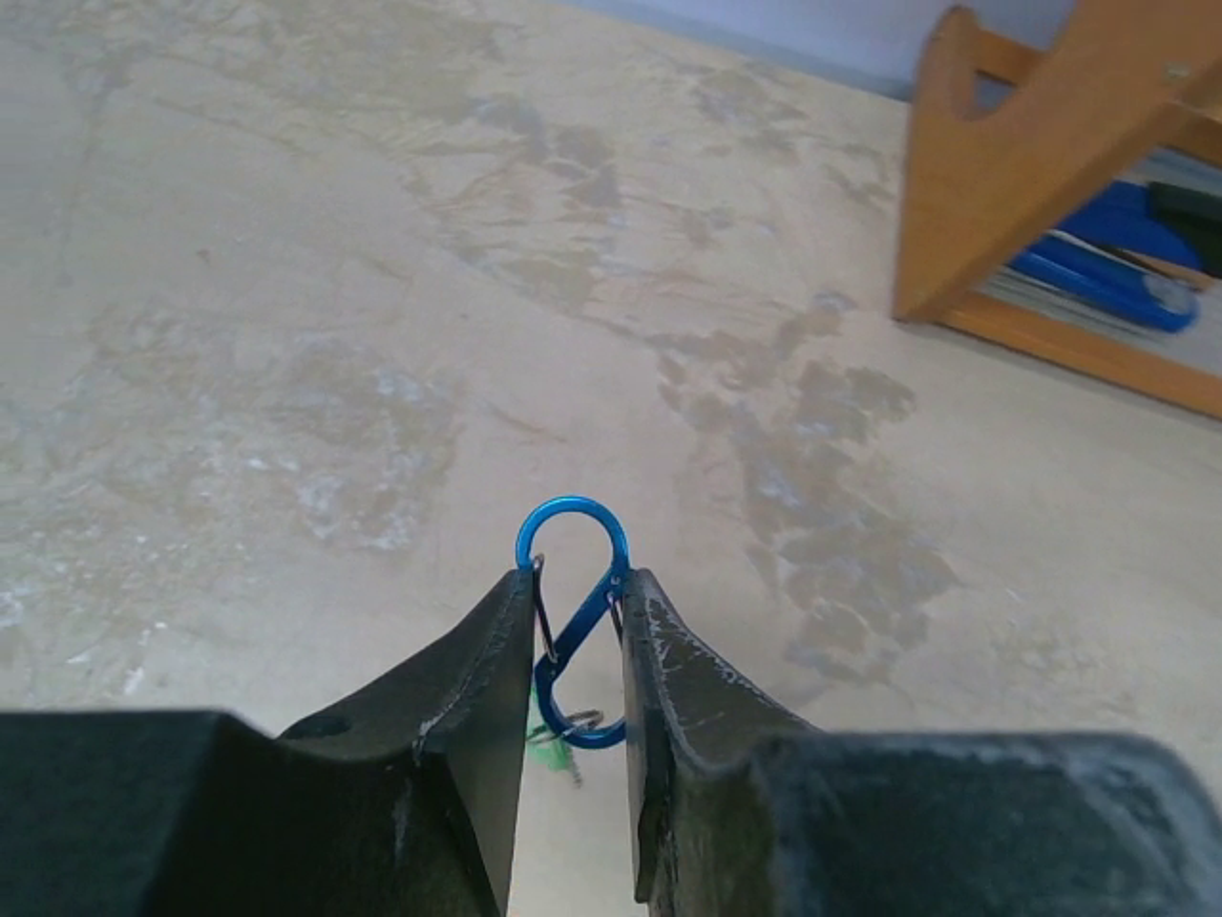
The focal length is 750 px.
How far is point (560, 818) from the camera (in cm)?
26.7
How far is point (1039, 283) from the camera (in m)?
0.382
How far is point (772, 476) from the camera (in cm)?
32.6
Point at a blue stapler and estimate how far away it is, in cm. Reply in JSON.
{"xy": [1169, 224], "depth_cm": 34.5}
